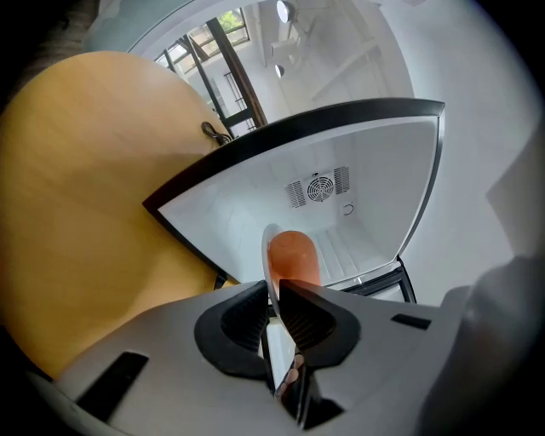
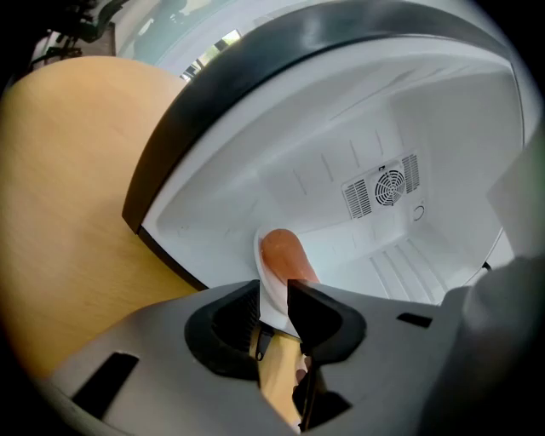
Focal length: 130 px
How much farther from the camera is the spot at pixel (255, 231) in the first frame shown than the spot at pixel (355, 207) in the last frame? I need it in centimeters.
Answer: 18.0 cm
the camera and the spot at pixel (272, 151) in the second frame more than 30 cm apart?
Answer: nope
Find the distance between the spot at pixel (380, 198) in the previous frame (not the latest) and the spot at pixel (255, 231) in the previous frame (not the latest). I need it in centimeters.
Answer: approx. 39.1 cm
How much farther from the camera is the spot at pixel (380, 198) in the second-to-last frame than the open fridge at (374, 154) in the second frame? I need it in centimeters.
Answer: 8.1 cm
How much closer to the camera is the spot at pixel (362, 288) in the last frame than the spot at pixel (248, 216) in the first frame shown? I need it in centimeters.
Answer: 16.3 cm
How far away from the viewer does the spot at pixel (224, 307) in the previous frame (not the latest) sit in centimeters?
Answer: approx. 6.4 cm
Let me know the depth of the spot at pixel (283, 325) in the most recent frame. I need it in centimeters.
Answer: approx. 14.2 cm
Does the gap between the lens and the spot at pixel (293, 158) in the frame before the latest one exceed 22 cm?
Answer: yep
